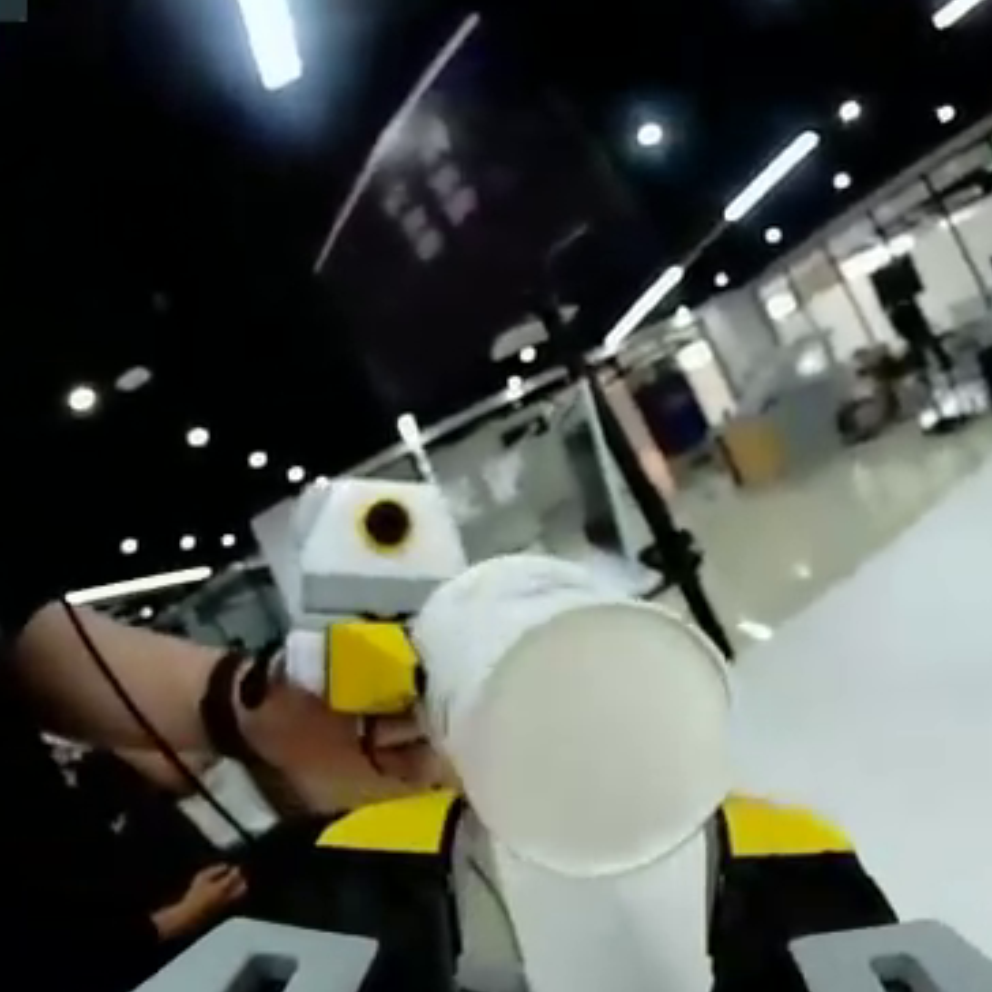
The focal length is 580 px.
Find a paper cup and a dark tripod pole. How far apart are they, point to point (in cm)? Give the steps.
Paper cup: at (579, 701), depth ≈ 9.9 cm
Dark tripod pole: at (679, 562), depth ≈ 83.8 cm
Gap in the image plane ≈ 14.7 cm
Depth gap = 83.8 − 9.9 = 73.9 cm
Total distance = √(gap in the image plane² + depth gap²) = √(14.7² + 73.9²) = 75.3 cm
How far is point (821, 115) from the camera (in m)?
3.333
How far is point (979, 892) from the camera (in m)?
0.231
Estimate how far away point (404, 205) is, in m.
0.682
